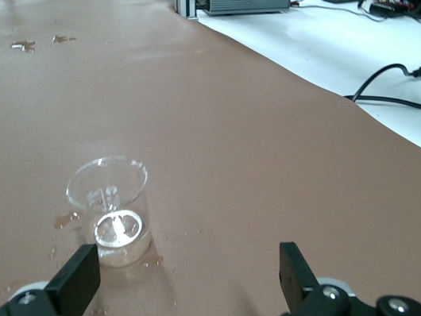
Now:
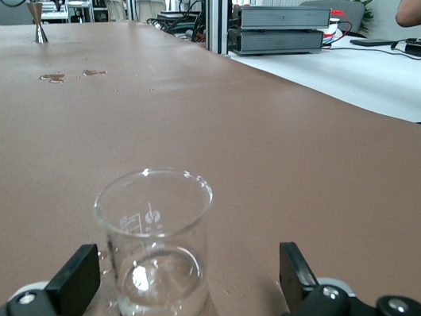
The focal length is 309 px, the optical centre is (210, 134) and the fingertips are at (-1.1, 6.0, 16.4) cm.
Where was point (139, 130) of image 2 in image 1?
[108, 105]
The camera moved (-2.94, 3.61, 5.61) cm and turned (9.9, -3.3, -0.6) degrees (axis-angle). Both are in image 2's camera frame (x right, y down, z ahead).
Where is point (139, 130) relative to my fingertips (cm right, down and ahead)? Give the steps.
Same point in image 1: (108, 105)
Lens distortion: small
With the camera's turn undone = (108, 105) rotated by (-9.9, 3.3, 0.6) degrees = (128, 158)
Shift in y = 158 - 130 = 28 px
Pixels from centre = 158 - 134 = 24 px
Depth = (focal length * move down - pixels from centre * move ahead) / shift = (309 * 3.61 - 24 * 5.61) / 28 = (1115.49 - 134.64) / 28 = 980.85 / 28 = 35.0 cm
Right of the camera = (x - centre x) * depth / focal length = (139 - 210) * 35.0 / 309 = -8.0 cm
Down from the camera = (y - centre y) * depth / focal length = (130 - 134) * 35.0 / 309 = -0.5 cm
From the fingertips = (right, down, depth) - fingertips = (-8.0, -0.5, 35.0) - (-1.1, 6.0, 16.4) = (-6.9, -6.5, 18.6) cm
Would closing now pinch that exact spot? no
